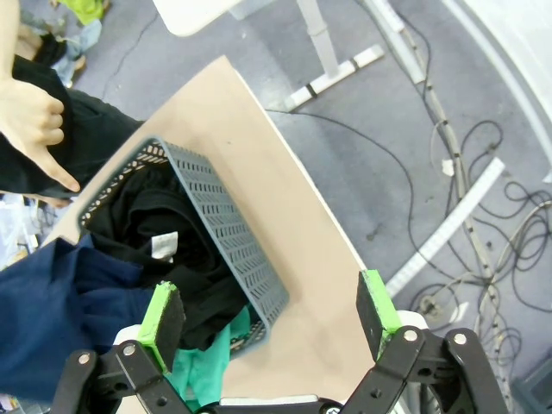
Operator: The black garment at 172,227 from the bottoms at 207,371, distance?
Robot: About 7.2 inches.
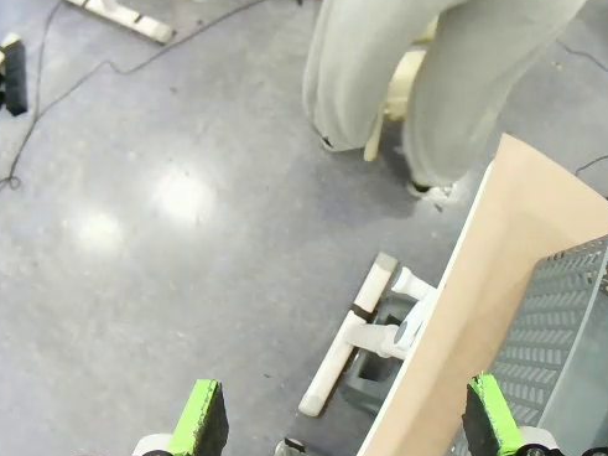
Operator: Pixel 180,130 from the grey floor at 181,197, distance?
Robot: About 8.3 inches.
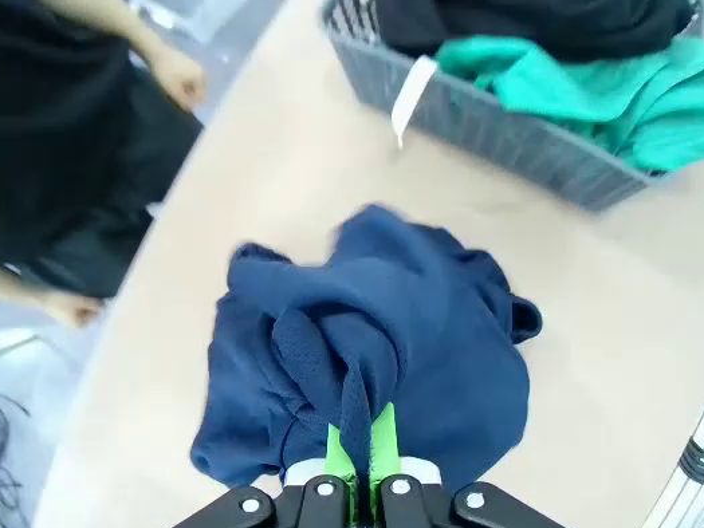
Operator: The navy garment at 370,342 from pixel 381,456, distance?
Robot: About 1.2 inches.
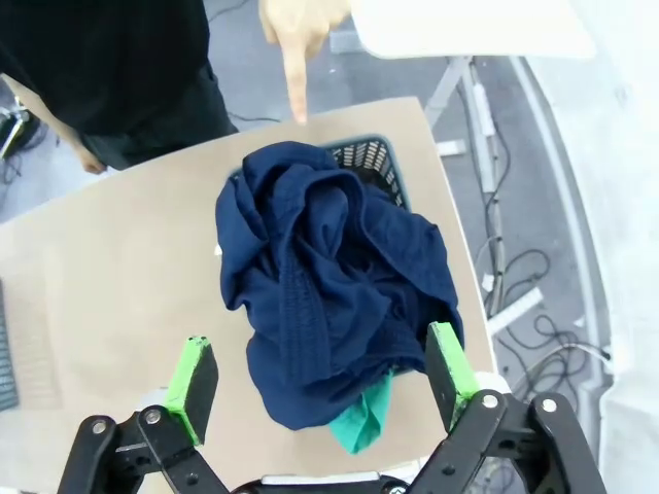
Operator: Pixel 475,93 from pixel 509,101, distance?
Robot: About 7.7 inches.
